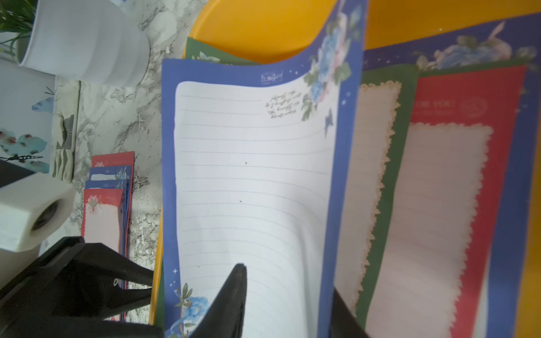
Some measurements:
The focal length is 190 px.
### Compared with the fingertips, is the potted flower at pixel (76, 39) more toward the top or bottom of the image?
Top.

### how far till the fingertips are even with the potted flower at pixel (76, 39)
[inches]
7.7

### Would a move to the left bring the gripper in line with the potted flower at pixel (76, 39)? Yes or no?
Yes.

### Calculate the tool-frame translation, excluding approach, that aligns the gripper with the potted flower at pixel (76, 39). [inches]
left: 9.1 and up: 4.5

